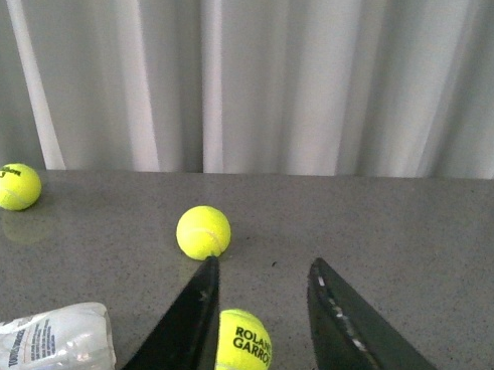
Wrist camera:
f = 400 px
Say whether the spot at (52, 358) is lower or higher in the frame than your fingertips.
Lower.
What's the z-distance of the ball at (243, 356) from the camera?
33.1 cm.
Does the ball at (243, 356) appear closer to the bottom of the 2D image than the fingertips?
Yes.
